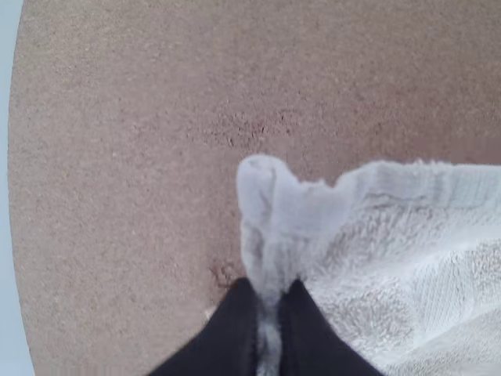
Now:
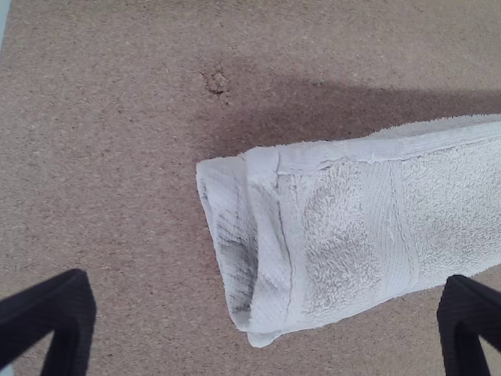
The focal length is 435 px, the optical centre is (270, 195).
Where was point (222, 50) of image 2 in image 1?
[232, 244]
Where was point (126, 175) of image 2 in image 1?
[144, 352]
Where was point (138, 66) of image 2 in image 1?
[146, 258]
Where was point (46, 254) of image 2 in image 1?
out of view
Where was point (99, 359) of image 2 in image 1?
out of view
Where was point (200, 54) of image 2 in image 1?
[209, 249]
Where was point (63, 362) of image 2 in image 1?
on the gripper
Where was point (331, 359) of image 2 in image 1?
out of view
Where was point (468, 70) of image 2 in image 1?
out of view
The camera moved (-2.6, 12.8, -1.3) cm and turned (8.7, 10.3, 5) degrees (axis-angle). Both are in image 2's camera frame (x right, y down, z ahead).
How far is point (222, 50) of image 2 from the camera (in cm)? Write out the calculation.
In image 1: (232, 244)
Lens distortion: too large to triangulate
Depth ≈ 20.4 cm
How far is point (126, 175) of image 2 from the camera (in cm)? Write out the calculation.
In image 1: (144, 352)
Lens distortion: too large to triangulate
Depth ≈ 19.0 cm
